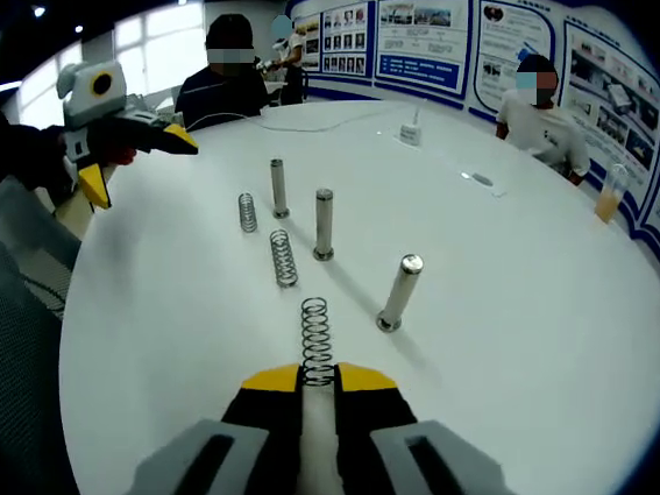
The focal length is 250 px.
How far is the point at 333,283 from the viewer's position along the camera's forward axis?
0.181 meters

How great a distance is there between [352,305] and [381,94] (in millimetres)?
2980

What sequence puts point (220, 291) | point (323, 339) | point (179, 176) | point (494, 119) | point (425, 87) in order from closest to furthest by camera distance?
point (323, 339) → point (220, 291) → point (179, 176) → point (494, 119) → point (425, 87)

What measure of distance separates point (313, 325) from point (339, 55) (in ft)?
12.004

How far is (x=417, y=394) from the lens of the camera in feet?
0.392

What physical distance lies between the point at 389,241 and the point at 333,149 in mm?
240

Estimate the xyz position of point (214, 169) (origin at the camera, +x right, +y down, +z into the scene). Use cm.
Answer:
(-17.5, -12.0, 33.2)

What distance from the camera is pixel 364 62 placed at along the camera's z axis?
92.71 inches

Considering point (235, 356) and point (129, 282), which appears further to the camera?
point (129, 282)

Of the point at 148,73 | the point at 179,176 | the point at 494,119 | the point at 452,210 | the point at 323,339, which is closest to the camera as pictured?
the point at 323,339

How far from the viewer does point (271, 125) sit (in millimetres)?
524

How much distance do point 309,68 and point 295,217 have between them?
13.850ft

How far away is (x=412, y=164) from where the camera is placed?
0.364 meters

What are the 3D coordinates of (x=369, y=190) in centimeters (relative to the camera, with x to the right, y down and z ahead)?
(4.8, -6.9, 28.8)

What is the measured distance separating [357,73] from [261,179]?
312.4 centimetres

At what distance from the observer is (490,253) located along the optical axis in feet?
0.702

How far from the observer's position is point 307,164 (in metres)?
0.339

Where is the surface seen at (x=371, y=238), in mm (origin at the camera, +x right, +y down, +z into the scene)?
(38, -9, 222)

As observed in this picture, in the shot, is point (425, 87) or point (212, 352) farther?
point (425, 87)

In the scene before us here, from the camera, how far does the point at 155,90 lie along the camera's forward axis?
9.004ft

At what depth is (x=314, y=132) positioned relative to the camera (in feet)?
1.561

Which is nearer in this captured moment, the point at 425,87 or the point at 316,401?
the point at 316,401

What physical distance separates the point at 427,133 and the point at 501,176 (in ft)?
0.771
